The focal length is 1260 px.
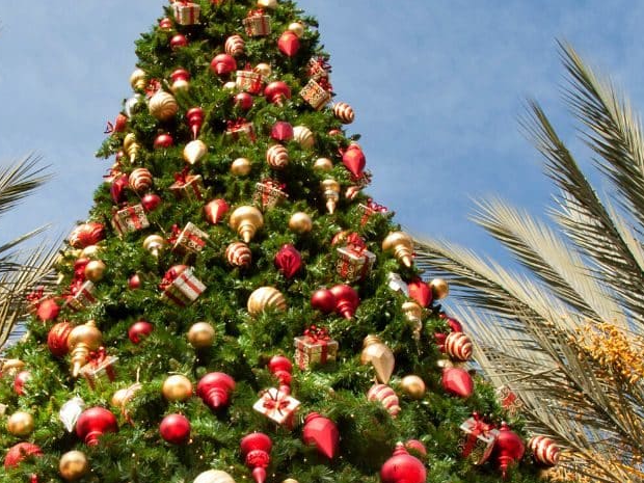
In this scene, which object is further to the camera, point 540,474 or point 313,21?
point 313,21

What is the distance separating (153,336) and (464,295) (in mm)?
3910

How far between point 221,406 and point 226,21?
3673mm

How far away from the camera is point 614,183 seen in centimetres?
833

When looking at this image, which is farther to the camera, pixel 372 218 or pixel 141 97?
pixel 141 97

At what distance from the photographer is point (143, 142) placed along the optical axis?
6.85 metres

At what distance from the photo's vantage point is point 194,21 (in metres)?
7.80

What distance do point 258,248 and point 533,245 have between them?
3.75m

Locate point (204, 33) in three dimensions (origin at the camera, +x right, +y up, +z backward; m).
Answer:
(-0.73, 1.29, -7.79)

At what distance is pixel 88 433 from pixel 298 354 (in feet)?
3.24

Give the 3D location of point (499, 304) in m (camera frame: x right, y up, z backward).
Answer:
(1.20, -0.43, -8.63)

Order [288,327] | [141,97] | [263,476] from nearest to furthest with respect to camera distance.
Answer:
[263,476], [288,327], [141,97]

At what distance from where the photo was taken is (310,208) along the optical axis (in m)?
6.36

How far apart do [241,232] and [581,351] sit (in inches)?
103

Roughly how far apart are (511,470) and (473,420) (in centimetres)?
25

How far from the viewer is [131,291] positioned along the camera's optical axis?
5479 millimetres

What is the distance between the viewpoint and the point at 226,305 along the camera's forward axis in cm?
544

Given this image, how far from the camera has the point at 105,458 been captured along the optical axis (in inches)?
179

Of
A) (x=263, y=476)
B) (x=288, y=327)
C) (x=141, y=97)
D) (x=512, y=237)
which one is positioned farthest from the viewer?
(x=512, y=237)

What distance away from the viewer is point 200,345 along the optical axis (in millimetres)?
5108

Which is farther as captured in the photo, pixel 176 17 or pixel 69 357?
pixel 176 17

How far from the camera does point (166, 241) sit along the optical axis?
5859mm

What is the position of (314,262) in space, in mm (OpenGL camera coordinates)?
(-38, -95, -5712)
